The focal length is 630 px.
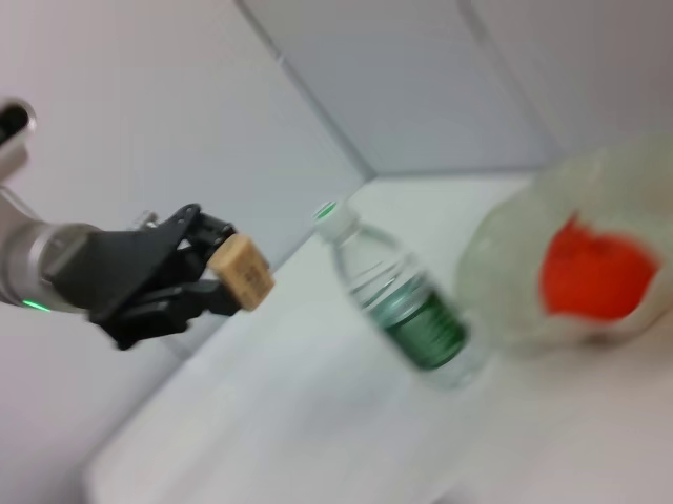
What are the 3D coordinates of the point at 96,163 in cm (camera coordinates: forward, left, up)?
(83.9, 32.3, 11.8)

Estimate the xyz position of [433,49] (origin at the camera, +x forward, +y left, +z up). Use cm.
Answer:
(67.0, -9.4, 21.4)

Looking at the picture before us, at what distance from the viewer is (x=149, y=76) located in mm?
855

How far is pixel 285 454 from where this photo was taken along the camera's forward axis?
23.15 inches

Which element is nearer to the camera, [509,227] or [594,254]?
[594,254]

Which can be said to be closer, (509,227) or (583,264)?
(583,264)

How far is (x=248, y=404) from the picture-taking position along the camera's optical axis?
70.2cm

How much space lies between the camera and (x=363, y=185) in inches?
40.10

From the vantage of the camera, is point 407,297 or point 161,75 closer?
point 407,297

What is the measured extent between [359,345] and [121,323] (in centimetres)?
30.0

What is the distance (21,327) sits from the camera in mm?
822

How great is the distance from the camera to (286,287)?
0.891m

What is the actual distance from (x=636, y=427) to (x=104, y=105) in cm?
72.6

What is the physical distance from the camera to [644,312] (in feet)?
1.287

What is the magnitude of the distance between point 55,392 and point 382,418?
51.8 centimetres

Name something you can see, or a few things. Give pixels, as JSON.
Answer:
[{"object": "eraser", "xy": [244, 271]}]

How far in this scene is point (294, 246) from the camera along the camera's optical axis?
38.69 inches

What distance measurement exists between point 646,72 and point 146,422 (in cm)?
69.9
